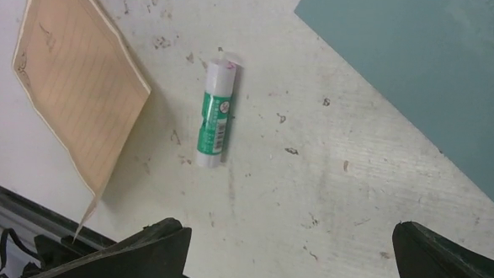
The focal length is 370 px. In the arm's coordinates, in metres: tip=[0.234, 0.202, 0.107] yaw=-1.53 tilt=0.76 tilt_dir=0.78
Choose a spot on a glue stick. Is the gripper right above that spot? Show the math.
Glue stick: at (221, 68)
Where the gripper would land: (378, 166)
Offset right in the picture ≈ -0.112 m
Offset up in the picture ≈ 0.057 m
Picture right, in the arm's axes = (cos(yaw), sin(yaw)) = (cos(-1.53), sin(-1.53)) = (0.041, -0.999)
Picture up, in the arm's axes = (-sin(yaw), cos(yaw)) = (0.999, 0.041)
Move = offset right × picture right + offset up × picture up = -0.112 × (0.041, -0.999) + 0.057 × (0.999, 0.041) = (0.052, 0.114) m
New position = tip + move = (0.234, 0.202) + (0.052, 0.114) = (0.286, 0.316) m
Distance to move = √(0.052² + 0.114²) = 0.125 m
Lined up (within 0.02 m)? 0.125 ≥ 0.02, so no
